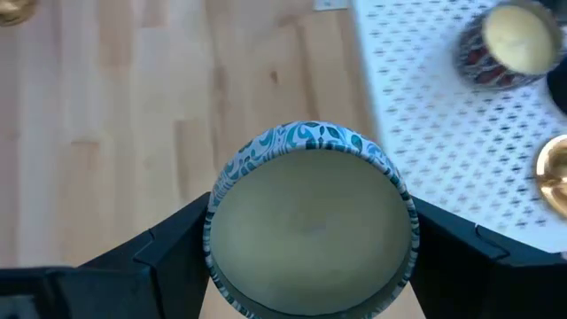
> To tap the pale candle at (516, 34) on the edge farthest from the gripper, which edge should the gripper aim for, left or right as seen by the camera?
right
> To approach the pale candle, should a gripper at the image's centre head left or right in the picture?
right
